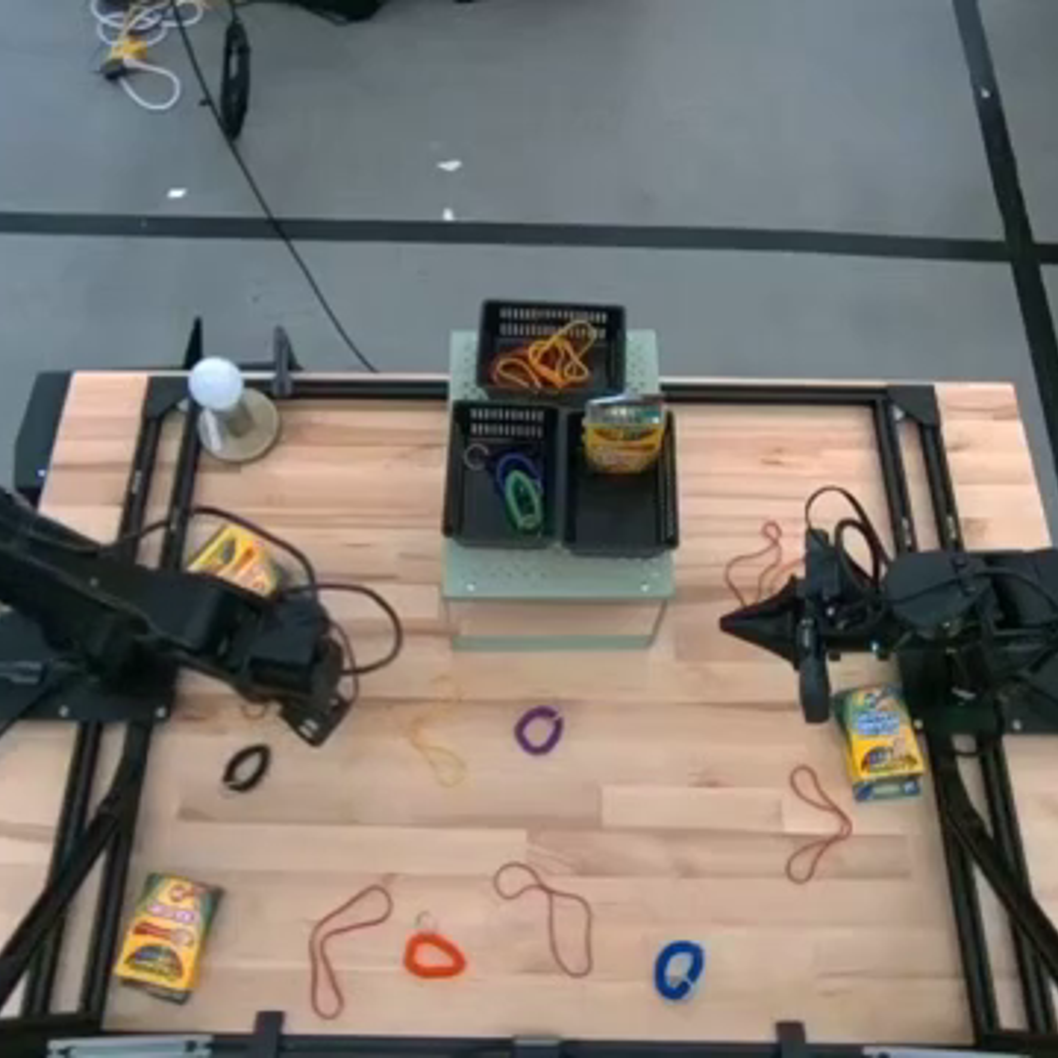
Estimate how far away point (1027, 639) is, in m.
0.751
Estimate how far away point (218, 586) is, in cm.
80.0
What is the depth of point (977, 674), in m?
0.903
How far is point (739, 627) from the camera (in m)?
0.857
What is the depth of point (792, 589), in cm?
83.8
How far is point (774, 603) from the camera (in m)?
0.852
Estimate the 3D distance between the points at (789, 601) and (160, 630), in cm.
54.3
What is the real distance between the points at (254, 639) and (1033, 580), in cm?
65.8
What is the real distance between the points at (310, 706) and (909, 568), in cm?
56.5
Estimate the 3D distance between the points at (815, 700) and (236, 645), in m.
0.495
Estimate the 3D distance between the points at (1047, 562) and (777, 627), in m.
0.223
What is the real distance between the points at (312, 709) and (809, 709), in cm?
46.8
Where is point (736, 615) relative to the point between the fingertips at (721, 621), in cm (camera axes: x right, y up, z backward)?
1.2, 0.6, 0.8
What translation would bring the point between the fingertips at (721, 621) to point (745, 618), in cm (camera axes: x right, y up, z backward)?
2.1, 0.3, 0.6
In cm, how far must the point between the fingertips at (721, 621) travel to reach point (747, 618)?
2.4
